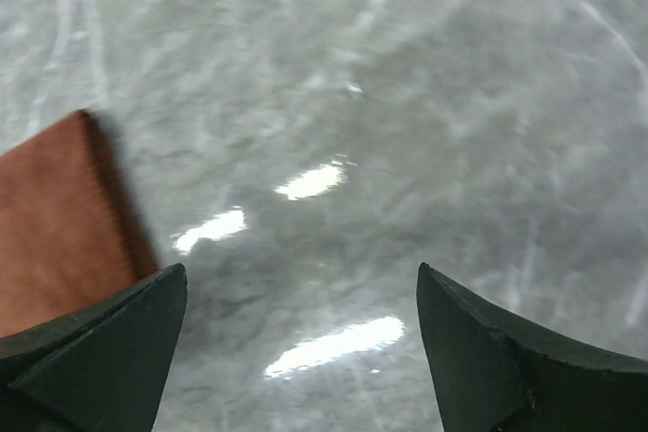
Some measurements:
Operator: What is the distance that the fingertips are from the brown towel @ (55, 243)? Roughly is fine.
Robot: 0.19m.
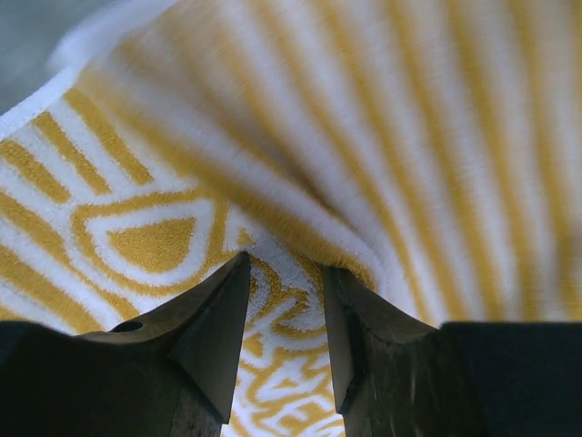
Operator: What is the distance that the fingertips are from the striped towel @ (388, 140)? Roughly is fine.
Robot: 0.06m.
